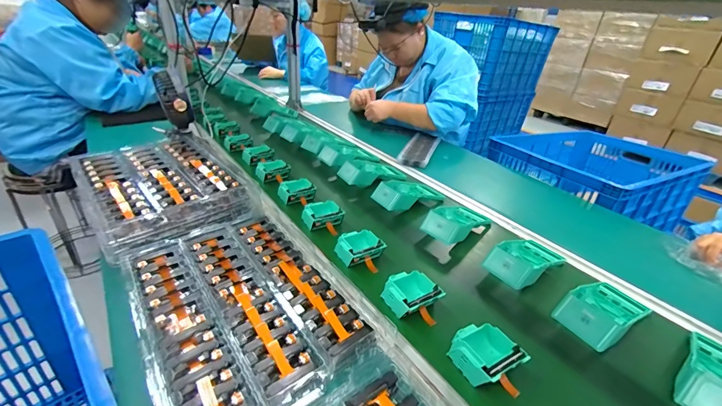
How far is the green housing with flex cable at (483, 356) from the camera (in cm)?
45.3
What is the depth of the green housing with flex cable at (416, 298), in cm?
54.5
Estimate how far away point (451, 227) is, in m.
0.728
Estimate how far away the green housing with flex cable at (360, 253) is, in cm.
63.8
